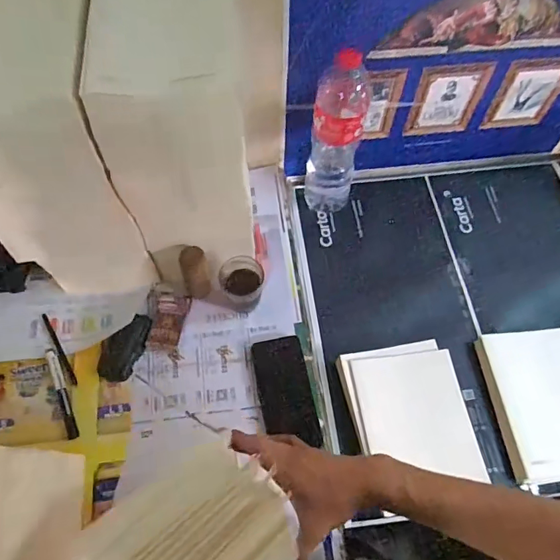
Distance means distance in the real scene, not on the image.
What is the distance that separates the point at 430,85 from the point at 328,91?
212 millimetres

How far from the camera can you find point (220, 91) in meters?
0.689

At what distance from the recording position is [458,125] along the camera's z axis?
0.879m

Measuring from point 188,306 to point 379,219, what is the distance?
42.4 cm

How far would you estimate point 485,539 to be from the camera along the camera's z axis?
1.380 ft

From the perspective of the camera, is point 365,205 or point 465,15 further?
point 365,205

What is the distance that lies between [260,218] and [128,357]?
1.112 feet

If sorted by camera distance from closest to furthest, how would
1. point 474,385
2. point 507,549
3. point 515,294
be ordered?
point 507,549 → point 474,385 → point 515,294

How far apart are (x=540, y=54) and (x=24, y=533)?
0.987 m

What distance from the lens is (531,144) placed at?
3.094 feet

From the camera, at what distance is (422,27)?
2.263 ft

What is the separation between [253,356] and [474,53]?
609 mm

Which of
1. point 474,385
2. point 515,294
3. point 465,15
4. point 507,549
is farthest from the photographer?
point 515,294

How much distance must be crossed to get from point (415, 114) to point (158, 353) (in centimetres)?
63.0

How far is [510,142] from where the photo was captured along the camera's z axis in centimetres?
93.0

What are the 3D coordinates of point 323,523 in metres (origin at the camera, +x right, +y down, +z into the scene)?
(0.042, 0.238, 0.440)

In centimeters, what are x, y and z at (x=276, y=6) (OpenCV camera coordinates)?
(-0.5, -37.7, 62.4)

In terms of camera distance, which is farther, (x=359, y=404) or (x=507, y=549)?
(x=359, y=404)

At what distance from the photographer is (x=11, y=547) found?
1.430 feet

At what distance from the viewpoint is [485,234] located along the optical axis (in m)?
0.894

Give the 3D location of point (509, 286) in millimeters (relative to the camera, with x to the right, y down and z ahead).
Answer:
(438, 13, 859)

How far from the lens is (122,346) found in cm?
72.2
